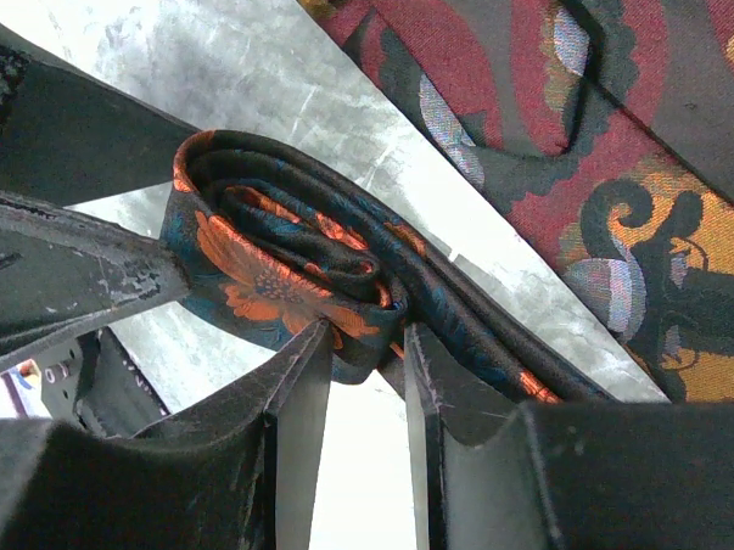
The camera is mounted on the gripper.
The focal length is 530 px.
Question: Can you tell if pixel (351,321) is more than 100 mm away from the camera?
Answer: yes

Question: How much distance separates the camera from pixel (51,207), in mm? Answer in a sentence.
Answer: Measured from the camera, pixel (51,207) is 118 mm away.

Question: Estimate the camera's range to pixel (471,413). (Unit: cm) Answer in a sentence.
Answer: In this image, the depth of pixel (471,413) is roughly 8.1 cm.

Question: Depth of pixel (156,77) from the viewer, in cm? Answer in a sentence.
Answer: Measured from the camera, pixel (156,77) is 20.9 cm away.

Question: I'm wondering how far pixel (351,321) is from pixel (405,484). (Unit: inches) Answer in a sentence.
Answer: The straight-line distance between pixel (405,484) and pixel (351,321) is 2.9 in.

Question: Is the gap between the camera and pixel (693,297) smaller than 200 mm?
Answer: yes

